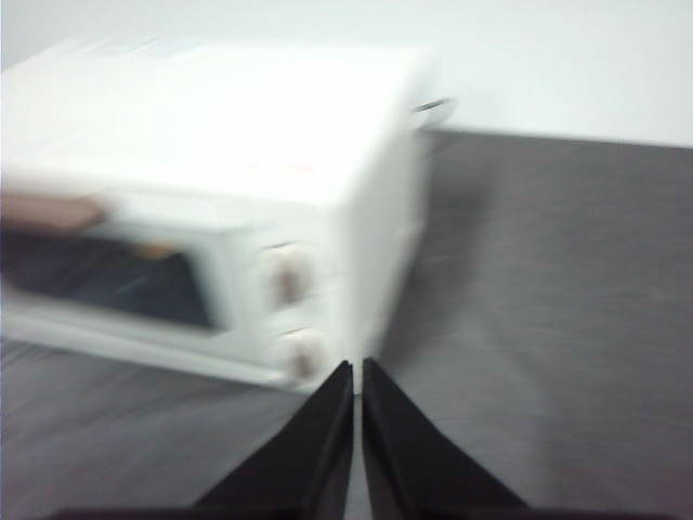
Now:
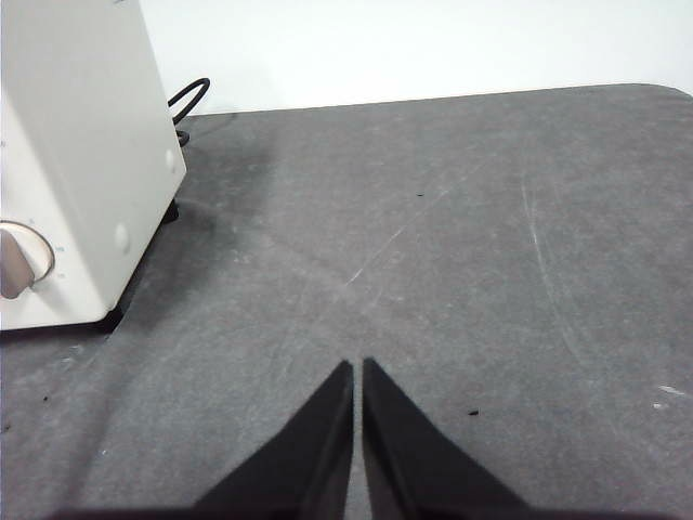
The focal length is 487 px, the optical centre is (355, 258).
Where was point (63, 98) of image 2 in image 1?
[364, 242]
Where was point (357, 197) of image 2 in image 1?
[569, 286]
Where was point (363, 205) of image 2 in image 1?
[574, 298]
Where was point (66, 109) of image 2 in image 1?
[364, 250]
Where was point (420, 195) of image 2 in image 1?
[637, 301]
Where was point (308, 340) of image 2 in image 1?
[508, 456]
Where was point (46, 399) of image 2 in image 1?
hidden
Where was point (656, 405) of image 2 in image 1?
out of view
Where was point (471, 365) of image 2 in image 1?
out of view
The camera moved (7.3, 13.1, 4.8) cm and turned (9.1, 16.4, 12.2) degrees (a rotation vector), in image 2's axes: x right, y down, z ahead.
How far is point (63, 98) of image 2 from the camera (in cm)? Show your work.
In image 1: (364, 242)
Lens distortion: small
Corrected for the turn = (364, 242) rotated by (-9.1, -16.4, -12.2) degrees = (226, 334)
Shift in y = 334 - 98 = 236 px
Pixels from centre = 334 - 258 = 76 px
Depth = (focal length * move down - pixels from centre * move ahead) / shift = (487 * 13.1 - 76 * 4.8) / 236 = (6379.7 - 364.8) / 236 = 6014.9 / 236 = 25.5 cm
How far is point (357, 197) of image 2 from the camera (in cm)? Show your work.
In image 1: (569, 286)
Lens distortion: small
Corrected for the turn = (569, 286) rotated by (-9.1, -16.4, -12.2) degrees = (429, 330)
Shift in y = 330 - 197 = 133 px
Pixels from centre = 330 - 258 = 72 px
Depth = (focal length * move down - pixels from centre * move ahead) / shift = (487 * 13.1 - 72 * 4.8) / 133 = (6379.7 - 345.6) / 133 = 6034.1 / 133 = 45.4 cm
